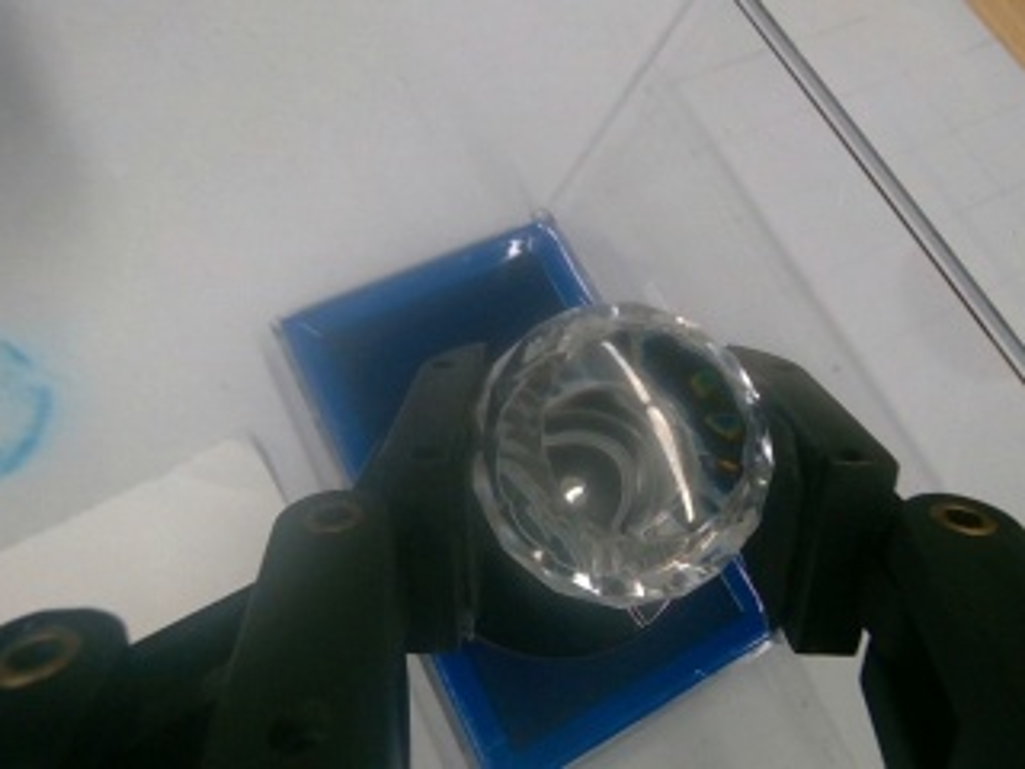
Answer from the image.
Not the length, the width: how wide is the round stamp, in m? I'd estimate 0.036 m.
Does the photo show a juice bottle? No
